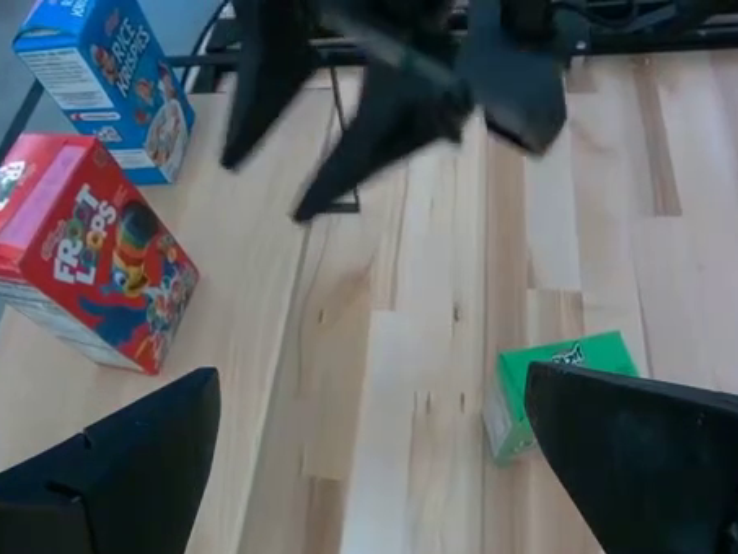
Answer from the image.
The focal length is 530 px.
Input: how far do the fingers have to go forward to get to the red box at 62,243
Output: 5.1 in forward.
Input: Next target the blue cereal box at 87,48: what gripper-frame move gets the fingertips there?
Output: Approximately 5.5 in to the left, 3.4 in up and 8.7 in forward.
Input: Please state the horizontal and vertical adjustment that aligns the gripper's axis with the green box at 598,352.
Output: The in-plane displacement from the gripper axis to the green box at 598,352 amounts to 5.7 in to the right and 2.9 in down.
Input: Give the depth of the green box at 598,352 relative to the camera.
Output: Its depth is about 11.6 in.
